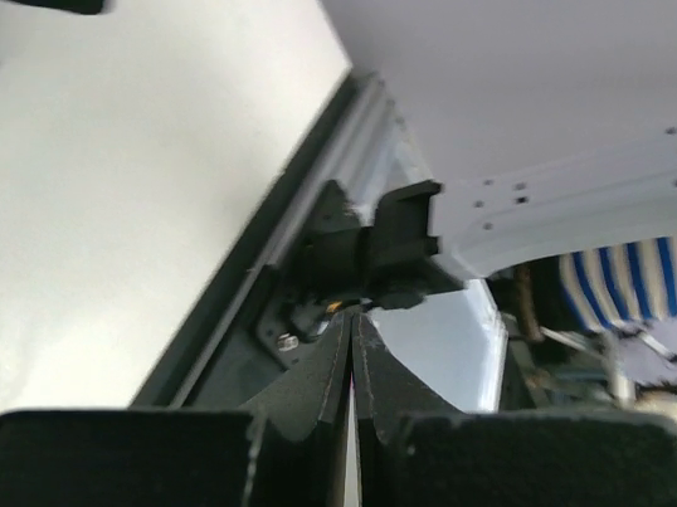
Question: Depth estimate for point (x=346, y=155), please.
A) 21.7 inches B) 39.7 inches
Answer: A

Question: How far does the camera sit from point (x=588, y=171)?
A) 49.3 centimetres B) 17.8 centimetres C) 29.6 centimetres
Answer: C

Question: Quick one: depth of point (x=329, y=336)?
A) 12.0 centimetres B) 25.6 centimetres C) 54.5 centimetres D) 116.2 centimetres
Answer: A

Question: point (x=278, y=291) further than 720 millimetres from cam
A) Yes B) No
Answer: B

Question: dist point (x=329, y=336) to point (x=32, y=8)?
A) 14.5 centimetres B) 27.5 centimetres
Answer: B

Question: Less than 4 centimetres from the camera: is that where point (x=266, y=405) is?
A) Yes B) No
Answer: B

